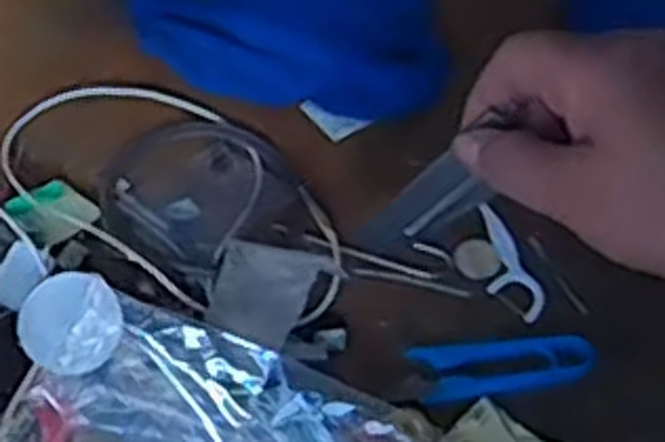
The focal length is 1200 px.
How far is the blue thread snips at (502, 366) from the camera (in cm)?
46.4
